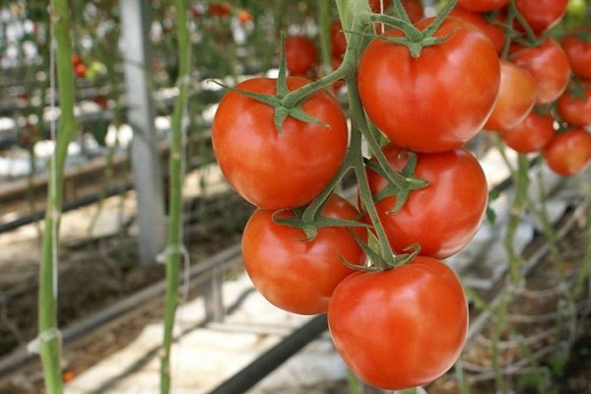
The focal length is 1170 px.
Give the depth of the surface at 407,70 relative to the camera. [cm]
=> The depth is 58.0cm.
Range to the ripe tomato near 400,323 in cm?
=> It's roughly 58.7cm from the lens.
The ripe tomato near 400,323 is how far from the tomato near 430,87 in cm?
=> It's about 11.9cm.
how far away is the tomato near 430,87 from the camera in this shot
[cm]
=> Approximately 57.9cm.
